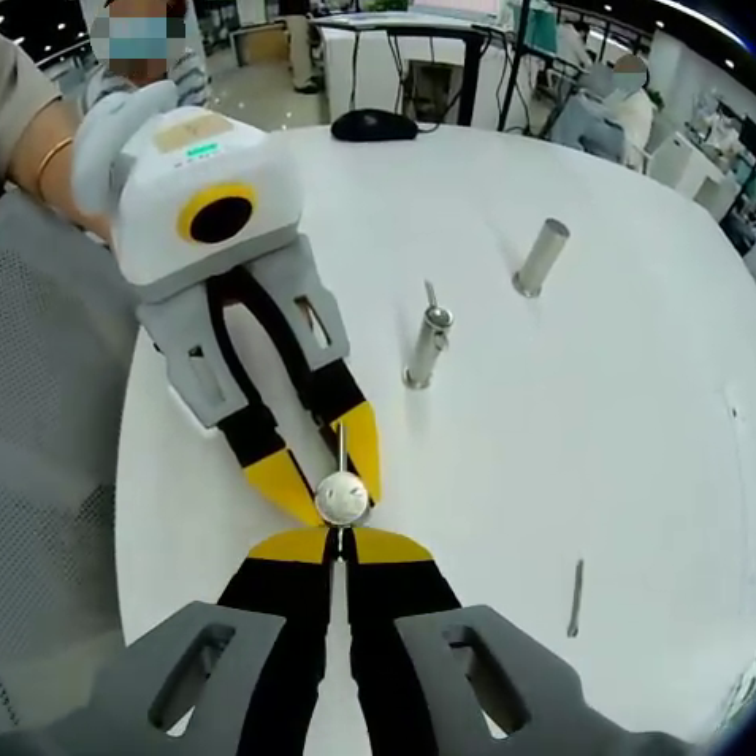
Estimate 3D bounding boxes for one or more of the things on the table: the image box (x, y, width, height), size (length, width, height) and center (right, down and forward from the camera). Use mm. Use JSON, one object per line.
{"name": "silver metal cylinder", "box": [404, 303, 49, 87], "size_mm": [16, 14, 64], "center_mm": [25, -12, 176]}

